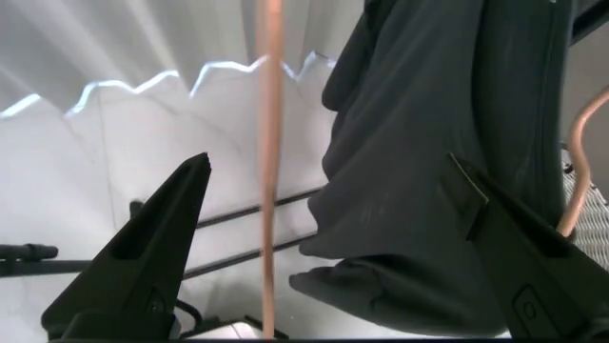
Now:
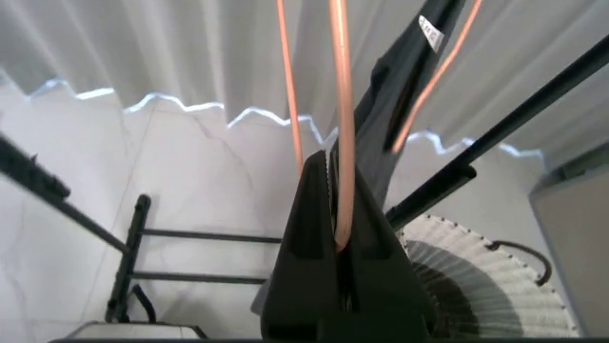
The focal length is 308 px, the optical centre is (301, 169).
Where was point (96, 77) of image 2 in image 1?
[13, 88]
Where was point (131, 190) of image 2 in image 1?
[118, 199]
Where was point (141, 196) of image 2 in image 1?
[132, 204]
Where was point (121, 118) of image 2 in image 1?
[67, 125]
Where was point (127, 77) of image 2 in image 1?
[50, 77]
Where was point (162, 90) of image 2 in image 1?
[98, 78]
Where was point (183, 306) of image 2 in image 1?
[220, 293]
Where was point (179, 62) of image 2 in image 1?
[104, 39]
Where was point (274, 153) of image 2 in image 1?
[251, 108]
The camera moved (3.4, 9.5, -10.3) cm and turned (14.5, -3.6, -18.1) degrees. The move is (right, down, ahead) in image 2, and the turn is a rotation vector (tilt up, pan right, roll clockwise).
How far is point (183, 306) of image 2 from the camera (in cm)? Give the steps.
Same point in image 1: (220, 293)
Lens distortion: small
Corrected for the turn = (220, 293) rotated by (-14.5, 3.6, 18.1) degrees = (179, 357)
Parallax in y = 357 - 306 = 51 px
Pixels from centre = 357 - 169 = 188 px
Depth = (focal length · move down - pixels from centre · move ahead) / parallax = (308 · 9.5 - 188 · (-10.3)) / 51 = (2926 - (-1936.4)) / 51 = 4862.4 / 51 = 95.3 cm
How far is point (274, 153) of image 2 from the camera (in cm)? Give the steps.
Same point in image 1: (251, 108)
Lens distortion: small
Corrected for the turn = (251, 108) rotated by (-14.5, 3.6, 18.1) degrees = (280, 177)
Parallax in y = 177 - 153 = 24 px
Pixels from centre = 177 - 169 = 8 px
Depth = (focal length · move down - pixels from centre · move ahead) / parallax = (308 · 9.5 - 8 · (-10.3)) / 24 = (2926 - (-82.4)) / 24 = 3008.4 / 24 = 125.4 cm
